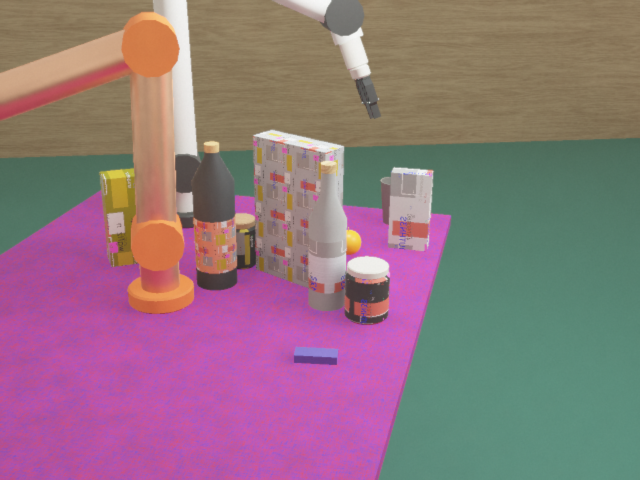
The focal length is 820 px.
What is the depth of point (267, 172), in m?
1.735
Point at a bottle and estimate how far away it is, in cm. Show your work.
Pixel: (214, 222)
Edge pixels: (211, 142), (216, 290)
Size in the image = √((216 - 211)² + (290 - 142)²) = 148 px
Real size ≈ 31.7 cm
Distance = focal length · real size / size in the image = 820 · 31.7 / 148 = 175.6 cm
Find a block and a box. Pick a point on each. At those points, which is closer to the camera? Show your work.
Block: pixel (316, 355), depth ≈ 146.8 cm
Box: pixel (288, 199), depth ≈ 171.9 cm
Compare the depths: 146.8 < 171.9
Closer: block
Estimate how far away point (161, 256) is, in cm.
160.6
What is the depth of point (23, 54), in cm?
491.3
